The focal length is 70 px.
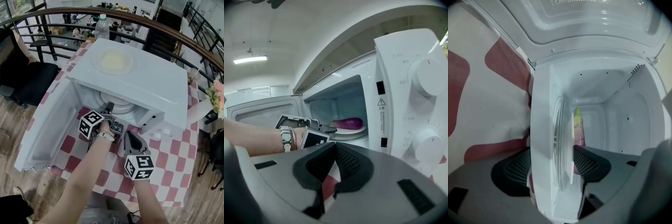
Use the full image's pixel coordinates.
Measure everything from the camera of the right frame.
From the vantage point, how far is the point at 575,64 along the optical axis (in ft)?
0.304

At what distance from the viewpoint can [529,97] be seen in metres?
0.103

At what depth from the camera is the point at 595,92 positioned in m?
0.216

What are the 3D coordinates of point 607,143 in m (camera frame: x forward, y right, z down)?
(0.257, 0.218, 0.142)

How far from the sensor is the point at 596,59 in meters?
0.079

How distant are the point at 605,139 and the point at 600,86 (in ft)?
0.794

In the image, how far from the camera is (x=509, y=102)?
0.067 meters

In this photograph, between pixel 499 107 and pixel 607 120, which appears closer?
pixel 499 107

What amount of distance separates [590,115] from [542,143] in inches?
11.29

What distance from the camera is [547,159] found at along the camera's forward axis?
0.216 ft

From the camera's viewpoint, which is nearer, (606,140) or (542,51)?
(542,51)

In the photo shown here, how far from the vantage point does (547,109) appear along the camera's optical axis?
7.7 cm

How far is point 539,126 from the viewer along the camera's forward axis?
0.242ft

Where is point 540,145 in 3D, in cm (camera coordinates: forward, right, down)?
(6.9, -2.2, 3.9)

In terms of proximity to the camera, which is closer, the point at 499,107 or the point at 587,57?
the point at 499,107

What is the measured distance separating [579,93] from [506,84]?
0.207m

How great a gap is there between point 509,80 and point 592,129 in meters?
0.334
